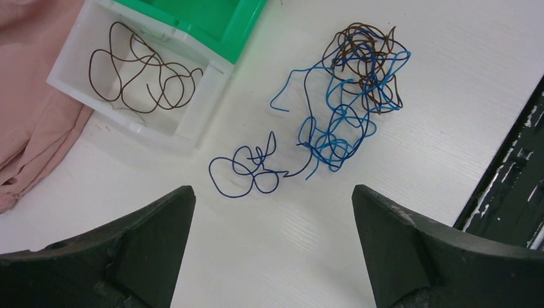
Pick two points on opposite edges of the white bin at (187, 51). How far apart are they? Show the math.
Real size ≈ 18.6 cm
Opposite edges: (68, 37), (213, 109)
Apparent size = √((213 - 68)² + (109 - 37)²) = 162 px
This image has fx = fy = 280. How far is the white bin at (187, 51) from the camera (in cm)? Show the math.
Depth = focal length × real size / apparent size = 280 × 18.6 / 162 = 32.1 cm
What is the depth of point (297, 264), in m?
0.330
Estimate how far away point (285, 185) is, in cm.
34.0
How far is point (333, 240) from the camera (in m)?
0.325
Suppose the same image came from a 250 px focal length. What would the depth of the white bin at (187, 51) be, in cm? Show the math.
Depth = focal length × real size / apparent size = 250 × 18.6 / 162 = 28.7 cm
